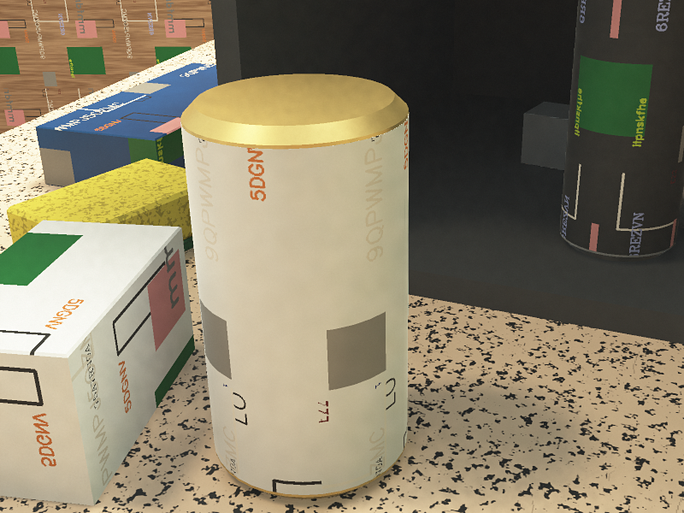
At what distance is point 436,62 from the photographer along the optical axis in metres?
0.641

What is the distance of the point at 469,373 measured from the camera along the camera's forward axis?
1.140ft

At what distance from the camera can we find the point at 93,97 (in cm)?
75.3

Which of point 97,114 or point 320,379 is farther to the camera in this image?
point 97,114

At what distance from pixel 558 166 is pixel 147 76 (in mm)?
442

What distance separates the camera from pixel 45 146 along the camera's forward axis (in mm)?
545

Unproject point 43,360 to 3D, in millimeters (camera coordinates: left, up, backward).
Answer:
(87, -30, -261)

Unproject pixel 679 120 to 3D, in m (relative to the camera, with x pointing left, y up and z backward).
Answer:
(-0.143, 0.057, -0.377)

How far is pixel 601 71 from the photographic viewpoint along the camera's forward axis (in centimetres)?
37.4

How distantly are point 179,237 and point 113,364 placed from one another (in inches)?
2.75

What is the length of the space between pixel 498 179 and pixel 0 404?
31.9 centimetres

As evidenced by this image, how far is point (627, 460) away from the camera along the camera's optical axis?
296 mm

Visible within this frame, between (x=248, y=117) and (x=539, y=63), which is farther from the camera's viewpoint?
(x=539, y=63)

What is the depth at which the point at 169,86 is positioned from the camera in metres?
0.624

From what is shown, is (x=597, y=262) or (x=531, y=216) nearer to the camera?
(x=597, y=262)

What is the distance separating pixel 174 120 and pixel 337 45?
0.119 m

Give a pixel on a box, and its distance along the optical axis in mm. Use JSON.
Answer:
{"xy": [85, 350], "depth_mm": 270}

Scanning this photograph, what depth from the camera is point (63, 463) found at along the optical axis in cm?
27.6
